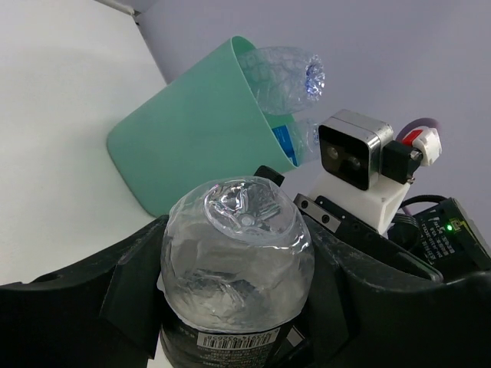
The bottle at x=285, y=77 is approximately 9 centimeters in width.
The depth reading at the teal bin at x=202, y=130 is 41 centimeters.
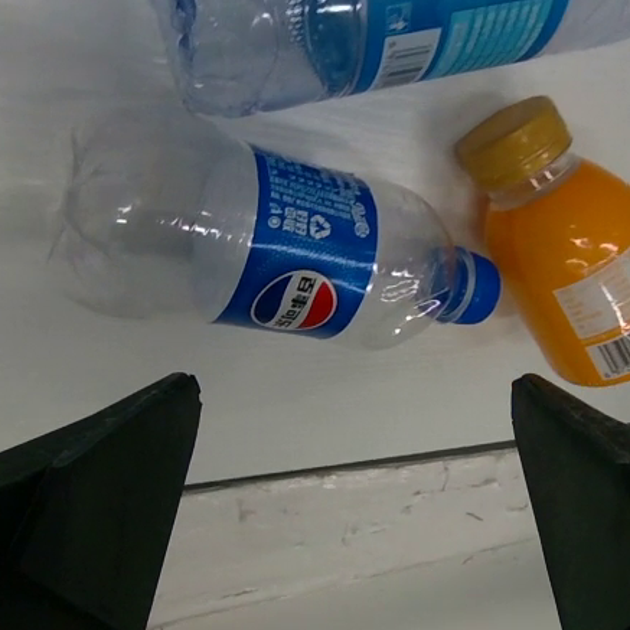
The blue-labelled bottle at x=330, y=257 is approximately 5 centimeters in width.
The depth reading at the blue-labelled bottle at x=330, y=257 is 17 centimeters.
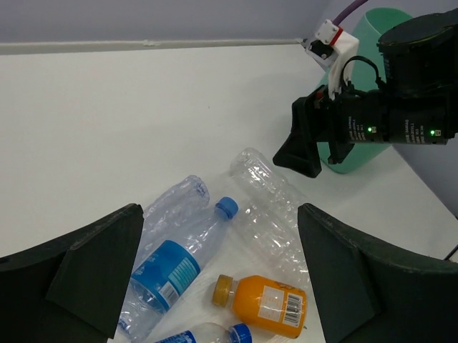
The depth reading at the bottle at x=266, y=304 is 34 centimeters.
